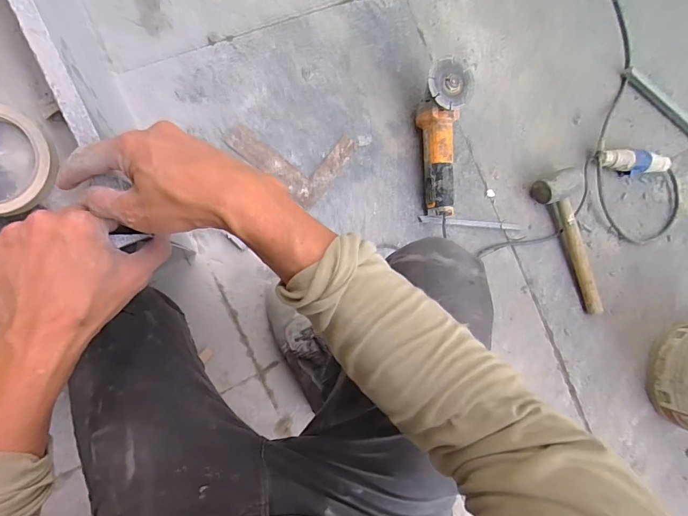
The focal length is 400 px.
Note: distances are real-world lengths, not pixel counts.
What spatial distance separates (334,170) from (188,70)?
0.328 m

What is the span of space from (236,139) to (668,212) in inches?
42.92

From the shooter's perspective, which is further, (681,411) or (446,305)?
(681,411)

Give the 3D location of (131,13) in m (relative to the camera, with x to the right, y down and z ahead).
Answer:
(-0.392, -0.450, 0.714)

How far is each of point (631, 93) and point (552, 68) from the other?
239 mm

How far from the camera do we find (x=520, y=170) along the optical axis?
93.3cm

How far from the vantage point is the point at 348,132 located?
814 mm

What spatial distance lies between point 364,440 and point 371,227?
1.650 feet

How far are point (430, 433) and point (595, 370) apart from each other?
872mm

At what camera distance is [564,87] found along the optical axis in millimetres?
975

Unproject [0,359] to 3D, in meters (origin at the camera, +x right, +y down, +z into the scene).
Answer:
(-0.232, 0.069, 0.259)

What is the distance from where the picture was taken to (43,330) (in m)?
0.269

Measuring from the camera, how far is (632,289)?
1021 mm

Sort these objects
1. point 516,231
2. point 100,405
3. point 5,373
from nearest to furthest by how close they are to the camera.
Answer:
point 5,373
point 100,405
point 516,231

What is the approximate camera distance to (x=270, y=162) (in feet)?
2.509

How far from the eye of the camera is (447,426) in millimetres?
259

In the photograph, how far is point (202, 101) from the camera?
0.738 metres

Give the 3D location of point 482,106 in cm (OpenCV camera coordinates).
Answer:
(30.4, -33.5, 89.6)

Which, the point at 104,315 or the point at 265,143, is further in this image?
the point at 265,143

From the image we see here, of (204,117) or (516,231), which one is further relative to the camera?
(516,231)

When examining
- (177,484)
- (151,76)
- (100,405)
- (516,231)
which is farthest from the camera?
(516,231)

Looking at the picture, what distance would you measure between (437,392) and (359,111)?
693 millimetres

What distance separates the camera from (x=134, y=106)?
687mm
